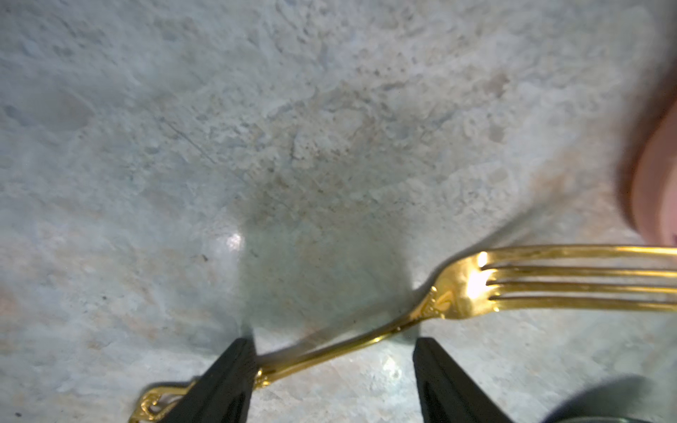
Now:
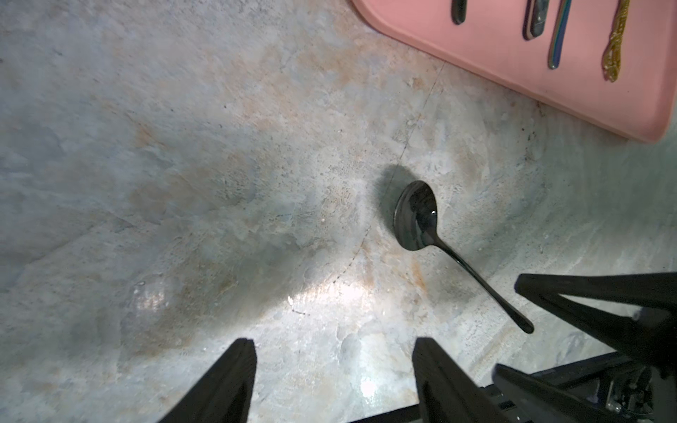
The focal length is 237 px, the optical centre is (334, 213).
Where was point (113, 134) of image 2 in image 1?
[286, 327]
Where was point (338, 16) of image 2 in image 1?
[600, 219]
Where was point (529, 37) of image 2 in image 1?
out of view
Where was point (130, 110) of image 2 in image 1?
[307, 308]
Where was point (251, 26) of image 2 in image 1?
[469, 231]
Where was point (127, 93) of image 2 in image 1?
[308, 293]
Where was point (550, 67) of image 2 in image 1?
out of view
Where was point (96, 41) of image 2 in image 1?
[294, 244]
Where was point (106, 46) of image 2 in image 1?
[302, 250]
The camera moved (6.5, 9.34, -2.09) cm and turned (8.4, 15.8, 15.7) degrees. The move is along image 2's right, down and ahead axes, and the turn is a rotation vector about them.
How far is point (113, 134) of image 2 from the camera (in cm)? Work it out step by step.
Same point in image 1: (286, 327)
Lens distortion: small, but non-square pixels can throw off triangulation
Estimated depth ≈ 10.0 cm
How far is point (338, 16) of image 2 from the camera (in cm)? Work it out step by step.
Same point in image 1: (600, 219)
Lens distortion: small, but non-square pixels can throw off triangulation
Estimated depth ≈ 12.7 cm
